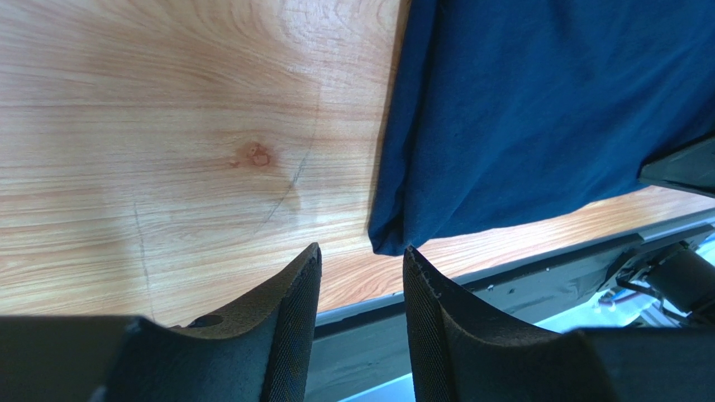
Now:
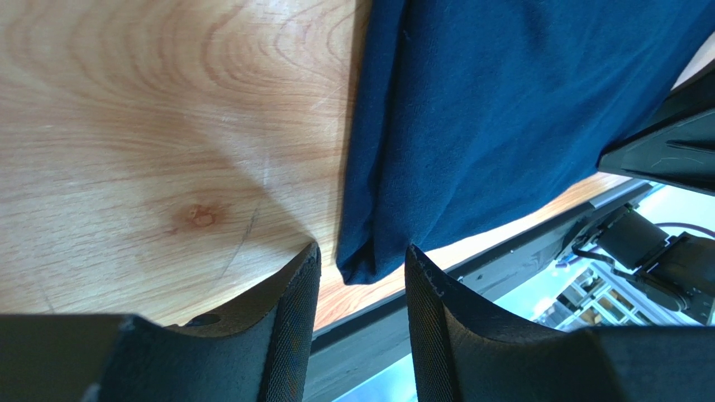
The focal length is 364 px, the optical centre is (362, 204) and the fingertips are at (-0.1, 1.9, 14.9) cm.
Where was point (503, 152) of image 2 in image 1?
[533, 143]
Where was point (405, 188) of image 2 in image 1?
[435, 155]
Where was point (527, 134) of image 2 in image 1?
[558, 129]
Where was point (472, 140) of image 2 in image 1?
[500, 118]
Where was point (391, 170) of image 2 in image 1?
[423, 135]
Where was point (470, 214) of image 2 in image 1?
[499, 202]
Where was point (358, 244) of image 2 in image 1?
[390, 214]
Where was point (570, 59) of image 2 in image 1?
[598, 50]
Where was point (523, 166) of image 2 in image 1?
[554, 161]
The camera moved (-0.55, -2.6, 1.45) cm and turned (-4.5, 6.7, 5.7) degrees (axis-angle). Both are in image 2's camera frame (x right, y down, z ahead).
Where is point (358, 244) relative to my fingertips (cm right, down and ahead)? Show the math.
Same point in image 1: (390, 214)
Lens distortion: small
Without the rotation = (390, 214) rotated by (4.5, -6.7, -5.7) degrees = (347, 185)
Parallax in y = 185 - 244 = -59 px
Pixels from centre = 185 - 204 = -19 px
Depth = (focal length * move down - pixels from centre * move ahead) / parallax = (364 * (-2.6) - (-19) * 1.45) / (-59) = (-946.4 - (-27.55)) / (-59) = -918.85 / (-59) = 15.6 cm
Right of the camera = (x - centre x) * depth / focal length = (358 - 362) * 15.6 / 364 = -0.2 cm
Down from the camera = (y - centre y) * depth / focal length = (244 - 204) * 15.6 / 364 = 1.7 cm
Offset = (right, down, depth) - fingertips = (-0.2, 1.7, 15.6) - (-0.1, 1.9, 14.9) = (-0.1, -0.2, 0.7) cm
Would the fingertips close on that exact spot? maybe
